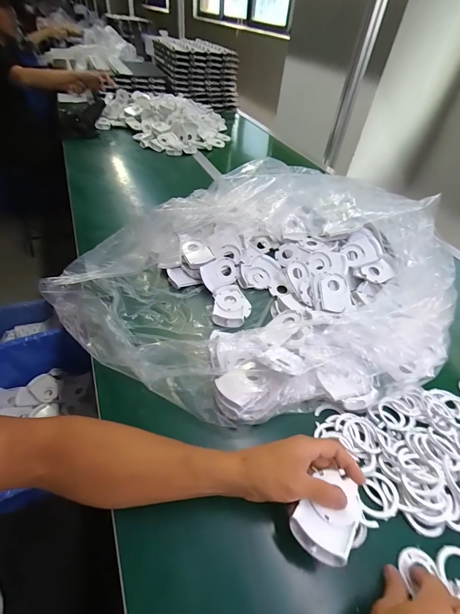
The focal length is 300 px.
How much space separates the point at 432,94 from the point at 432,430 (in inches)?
64.04

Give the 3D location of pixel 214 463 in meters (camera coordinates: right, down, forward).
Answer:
(-0.017, 0.172, 0.330)

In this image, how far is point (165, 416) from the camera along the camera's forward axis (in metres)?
0.436

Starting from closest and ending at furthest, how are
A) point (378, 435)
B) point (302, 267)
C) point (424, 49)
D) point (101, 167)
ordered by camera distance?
point (378, 435)
point (302, 267)
point (101, 167)
point (424, 49)

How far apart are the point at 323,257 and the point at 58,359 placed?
2.670 ft

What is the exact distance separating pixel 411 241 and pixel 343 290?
0.186 m

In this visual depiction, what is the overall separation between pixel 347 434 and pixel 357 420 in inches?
1.08

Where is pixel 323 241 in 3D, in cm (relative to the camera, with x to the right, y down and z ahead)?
(21.2, -14.8, 67.6)

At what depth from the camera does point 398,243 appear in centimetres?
64.5

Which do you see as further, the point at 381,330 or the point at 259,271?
the point at 259,271

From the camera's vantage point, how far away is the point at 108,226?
31.52 inches

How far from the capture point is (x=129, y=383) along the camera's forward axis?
45.9 cm

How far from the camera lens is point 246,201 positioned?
640 millimetres

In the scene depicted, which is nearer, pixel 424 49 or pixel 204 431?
pixel 204 431

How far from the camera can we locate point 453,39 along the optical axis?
48.09 inches

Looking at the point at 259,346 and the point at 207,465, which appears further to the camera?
the point at 259,346

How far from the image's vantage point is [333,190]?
68.0cm

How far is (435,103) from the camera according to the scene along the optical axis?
141.1cm

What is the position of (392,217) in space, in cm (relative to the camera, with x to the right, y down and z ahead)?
(34.8, -19.2, 64.2)

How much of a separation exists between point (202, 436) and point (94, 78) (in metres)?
1.757

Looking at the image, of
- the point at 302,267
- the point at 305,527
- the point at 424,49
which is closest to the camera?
the point at 305,527

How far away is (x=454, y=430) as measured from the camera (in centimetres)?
44.0

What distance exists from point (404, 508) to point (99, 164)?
1.242 m
